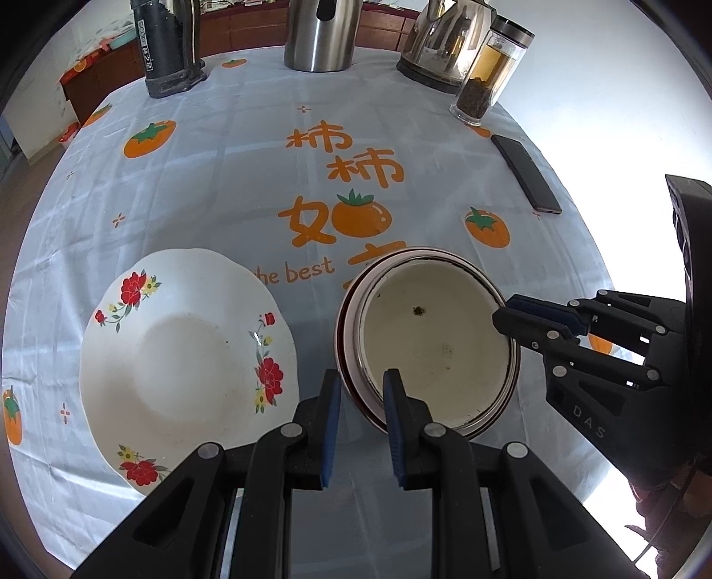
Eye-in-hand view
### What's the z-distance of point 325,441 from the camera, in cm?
approximately 7.6 centimeters

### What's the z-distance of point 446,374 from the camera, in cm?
approximately 17.7 centimeters

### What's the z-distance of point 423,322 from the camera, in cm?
approximately 18.9 centimeters

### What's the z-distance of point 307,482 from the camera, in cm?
approximately 6.5 centimeters

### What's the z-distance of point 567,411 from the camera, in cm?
approximately 8.8 centimeters

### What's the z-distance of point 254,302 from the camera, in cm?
approximately 16.8 centimeters

